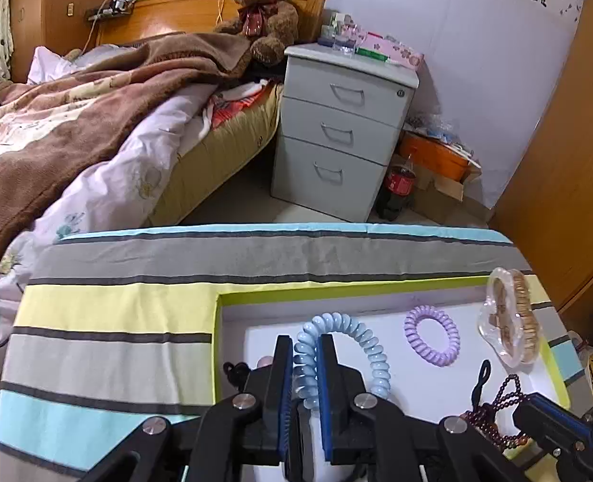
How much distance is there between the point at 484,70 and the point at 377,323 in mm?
1291

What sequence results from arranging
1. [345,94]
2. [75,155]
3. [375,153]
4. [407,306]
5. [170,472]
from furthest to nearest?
[375,153] → [345,94] → [75,155] → [407,306] → [170,472]

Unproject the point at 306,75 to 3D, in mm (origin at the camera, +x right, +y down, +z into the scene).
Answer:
(27, -505, 789)

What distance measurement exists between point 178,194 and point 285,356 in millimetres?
584

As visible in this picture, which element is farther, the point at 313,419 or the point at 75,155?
the point at 75,155

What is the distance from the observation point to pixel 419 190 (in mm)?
1106

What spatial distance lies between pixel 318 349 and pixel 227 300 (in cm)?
9.0

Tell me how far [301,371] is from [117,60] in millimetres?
1221

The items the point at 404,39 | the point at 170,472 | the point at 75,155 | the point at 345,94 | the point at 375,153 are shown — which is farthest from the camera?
the point at 404,39

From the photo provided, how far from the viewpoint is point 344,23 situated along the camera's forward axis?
37.38 inches

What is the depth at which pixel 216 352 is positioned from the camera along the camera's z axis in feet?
0.516

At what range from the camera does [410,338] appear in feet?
0.673

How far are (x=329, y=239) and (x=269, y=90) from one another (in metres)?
0.789

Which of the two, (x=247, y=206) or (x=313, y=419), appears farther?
(x=247, y=206)

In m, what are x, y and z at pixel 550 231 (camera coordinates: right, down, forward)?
(0.852, -0.059, 0.712)

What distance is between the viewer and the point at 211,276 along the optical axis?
228 mm

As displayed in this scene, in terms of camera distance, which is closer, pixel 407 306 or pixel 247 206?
pixel 407 306

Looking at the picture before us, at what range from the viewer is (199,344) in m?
0.185

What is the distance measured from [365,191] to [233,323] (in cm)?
88.1

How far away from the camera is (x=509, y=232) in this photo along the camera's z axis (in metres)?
1.022

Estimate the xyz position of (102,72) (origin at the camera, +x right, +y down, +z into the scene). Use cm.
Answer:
(-70.4, -63.4, 76.3)

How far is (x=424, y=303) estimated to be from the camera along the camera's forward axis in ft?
0.766

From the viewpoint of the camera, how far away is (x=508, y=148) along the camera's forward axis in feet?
3.470
